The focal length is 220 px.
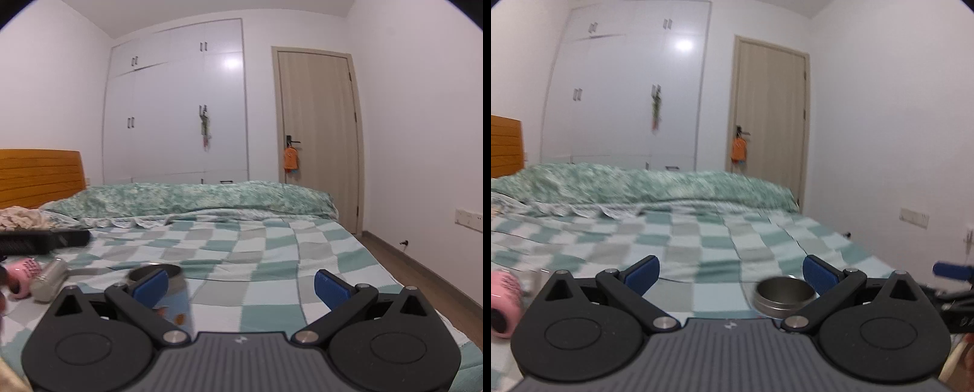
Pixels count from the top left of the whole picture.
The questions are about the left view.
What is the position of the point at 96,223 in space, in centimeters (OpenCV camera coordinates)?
(-75.4, 3.3, 97.0)

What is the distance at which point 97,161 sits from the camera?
2.17 meters

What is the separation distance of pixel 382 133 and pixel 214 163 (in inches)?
66.26

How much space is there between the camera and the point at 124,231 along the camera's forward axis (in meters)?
0.90

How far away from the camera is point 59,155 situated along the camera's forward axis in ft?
4.93

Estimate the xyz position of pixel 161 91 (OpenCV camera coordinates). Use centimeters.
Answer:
(-91.7, -140.0, 207.5)

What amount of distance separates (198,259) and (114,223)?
0.66 meters

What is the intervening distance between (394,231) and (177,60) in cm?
282.3

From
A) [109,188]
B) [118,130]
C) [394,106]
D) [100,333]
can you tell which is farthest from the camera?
[118,130]

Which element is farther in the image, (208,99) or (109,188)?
(208,99)

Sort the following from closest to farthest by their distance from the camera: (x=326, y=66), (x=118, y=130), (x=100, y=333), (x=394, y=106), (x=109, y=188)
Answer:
1. (x=100, y=333)
2. (x=109, y=188)
3. (x=394, y=106)
4. (x=326, y=66)
5. (x=118, y=130)

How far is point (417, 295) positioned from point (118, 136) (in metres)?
2.81

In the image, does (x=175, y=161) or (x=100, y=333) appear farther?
(x=175, y=161)

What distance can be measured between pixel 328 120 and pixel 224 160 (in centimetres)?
115.7

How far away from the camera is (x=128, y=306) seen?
70 millimetres

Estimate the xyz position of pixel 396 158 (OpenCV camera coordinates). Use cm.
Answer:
(130.2, -50.6, 154.8)

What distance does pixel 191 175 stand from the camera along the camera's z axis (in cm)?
224.0

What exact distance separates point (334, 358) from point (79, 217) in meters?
1.44

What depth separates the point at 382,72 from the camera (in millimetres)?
1436

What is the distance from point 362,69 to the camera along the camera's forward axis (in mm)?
1760

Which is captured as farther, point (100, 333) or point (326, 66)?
point (326, 66)

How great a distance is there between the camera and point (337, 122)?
6.703 feet

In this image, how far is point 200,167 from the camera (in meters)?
2.22
